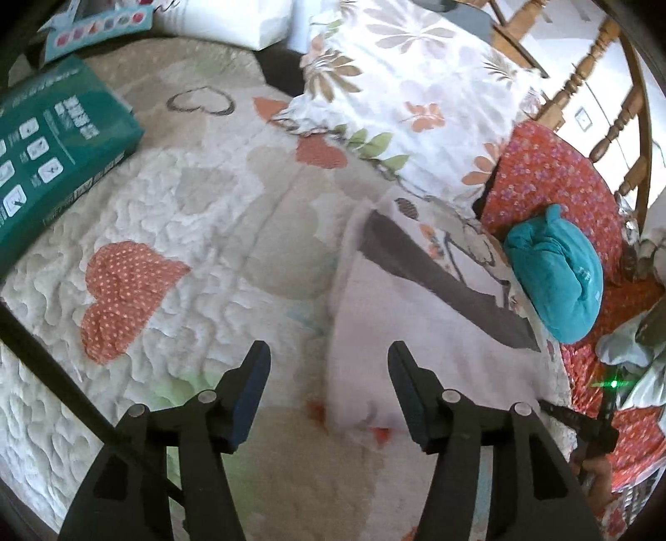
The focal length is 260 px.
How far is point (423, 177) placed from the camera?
405mm

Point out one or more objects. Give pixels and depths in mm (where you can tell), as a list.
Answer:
- green box [54, 137]
- pale garment [408, 333]: 204 mm
- floral pillow [416, 96]: 332 mm
- heart-patterned quilt [175, 217]: 183 mm

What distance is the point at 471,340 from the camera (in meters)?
0.23

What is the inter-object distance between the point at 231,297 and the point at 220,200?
0.09 m

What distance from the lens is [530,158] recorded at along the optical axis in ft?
1.32

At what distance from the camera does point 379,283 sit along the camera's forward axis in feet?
0.72

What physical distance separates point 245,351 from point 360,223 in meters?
0.18

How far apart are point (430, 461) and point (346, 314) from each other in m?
0.15

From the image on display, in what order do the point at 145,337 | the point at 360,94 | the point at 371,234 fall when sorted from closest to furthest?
the point at 145,337
the point at 371,234
the point at 360,94

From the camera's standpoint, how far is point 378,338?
18.8 centimetres

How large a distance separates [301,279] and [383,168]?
27.9 centimetres

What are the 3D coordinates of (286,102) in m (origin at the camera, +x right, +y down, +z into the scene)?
(-0.079, -0.324, 0.383)

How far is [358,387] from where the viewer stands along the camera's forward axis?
6.23 inches

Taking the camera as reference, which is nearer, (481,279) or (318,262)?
(318,262)

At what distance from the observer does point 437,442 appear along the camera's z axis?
60mm

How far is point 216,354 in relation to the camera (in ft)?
0.49

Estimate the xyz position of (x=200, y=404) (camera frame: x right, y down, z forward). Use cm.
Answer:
(-4.1, 4.0, 6.7)

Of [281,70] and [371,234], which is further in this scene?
[281,70]
